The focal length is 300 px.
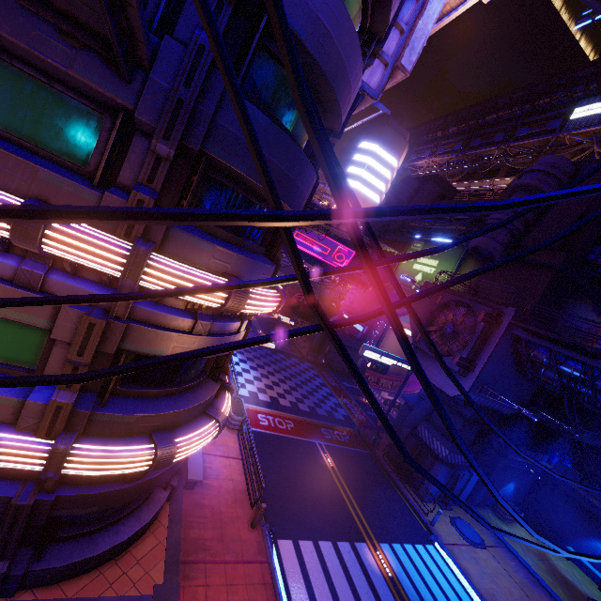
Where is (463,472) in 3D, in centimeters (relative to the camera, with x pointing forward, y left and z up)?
(2016, -1093, -1156)

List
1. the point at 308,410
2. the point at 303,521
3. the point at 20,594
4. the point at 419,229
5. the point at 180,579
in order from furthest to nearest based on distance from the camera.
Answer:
the point at 419,229
the point at 308,410
the point at 303,521
the point at 180,579
the point at 20,594

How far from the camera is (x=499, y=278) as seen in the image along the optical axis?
77.7 feet

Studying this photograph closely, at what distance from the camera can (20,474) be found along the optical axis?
7113 mm

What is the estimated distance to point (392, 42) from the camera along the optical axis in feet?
37.0

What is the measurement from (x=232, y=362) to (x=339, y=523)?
1266cm

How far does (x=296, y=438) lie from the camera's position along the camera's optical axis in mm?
20109

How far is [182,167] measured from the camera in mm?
6508

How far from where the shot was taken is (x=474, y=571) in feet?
51.6

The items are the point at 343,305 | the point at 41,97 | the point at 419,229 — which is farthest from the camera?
the point at 343,305

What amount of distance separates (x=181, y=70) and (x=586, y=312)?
1197 inches

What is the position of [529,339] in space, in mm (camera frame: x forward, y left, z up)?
(16094, -12246, -2087)

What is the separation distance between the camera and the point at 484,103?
163 ft

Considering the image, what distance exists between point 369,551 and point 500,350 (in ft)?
41.5

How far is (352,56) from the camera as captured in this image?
752cm

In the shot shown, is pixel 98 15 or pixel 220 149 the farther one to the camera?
pixel 220 149

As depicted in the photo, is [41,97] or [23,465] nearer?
[41,97]

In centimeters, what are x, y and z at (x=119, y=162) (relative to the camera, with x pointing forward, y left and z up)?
(624, 375, 286)

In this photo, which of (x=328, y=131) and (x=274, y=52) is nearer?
(x=274, y=52)

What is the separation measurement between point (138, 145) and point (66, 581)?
11.5 metres

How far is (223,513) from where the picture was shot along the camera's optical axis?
40.2 ft

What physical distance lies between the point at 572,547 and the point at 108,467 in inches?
1202

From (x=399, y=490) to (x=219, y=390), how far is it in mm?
15931
